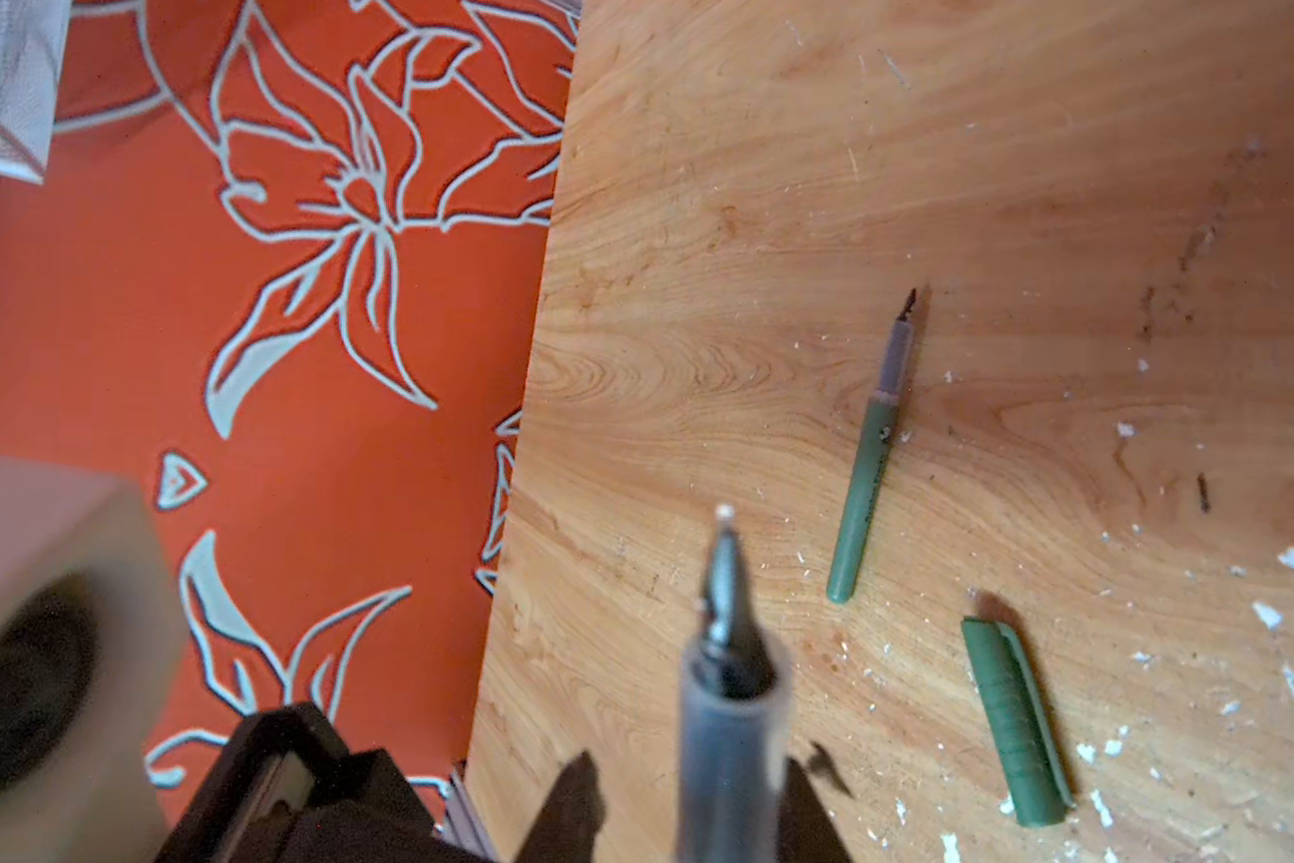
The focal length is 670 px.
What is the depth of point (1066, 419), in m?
0.217
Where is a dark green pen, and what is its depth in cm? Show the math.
Pixel: (878, 421)
Opposite edges: (838, 603), (911, 290)
Apparent size = sqrt((911 - 838)^2 + (603 - 290)^2) = 321 px
Actual size ≈ 12.3 cm
Depth = focal length * actual size / apparent size = 670 * 12.3 / 321 = 25.7 cm
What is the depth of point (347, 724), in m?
0.613
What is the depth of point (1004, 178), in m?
0.247
